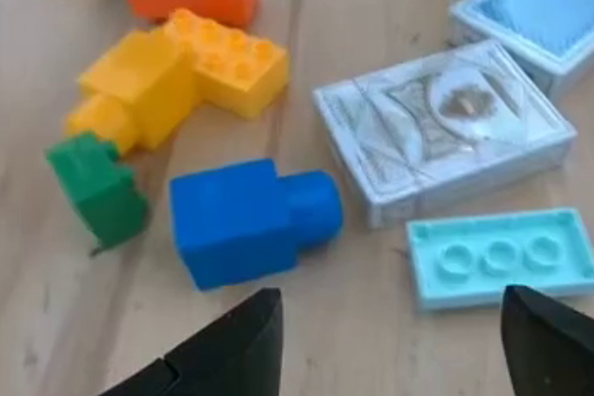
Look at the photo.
From the camera's perspective, if the gripper moves sideways to knock the flat light-blue brick at (498, 259) aside, is the gripper side farthest from the flat light-blue brick at (498, 259) its right or left?
Answer:
left
Quick one, camera's view: which side of the flat light-blue brick at (498, 259) is closer to the gripper, left or right?
Answer:
left
Would moving the gripper right in the camera's view bring it closer to the blue card at (560, 4)?
Answer:
yes
If a box is put right beside the blue card at (560, 4) on its left-hand side in the picture, is it horizontally closer to the white card at (446, 117) than the blue card at (560, 4) is?
Answer:
yes
With y measured upward from the image's bottom edge, which of the white card at (446, 117) or the flat light-blue brick at (498, 259) comes first when sorting by y ascending?
Answer:
the flat light-blue brick
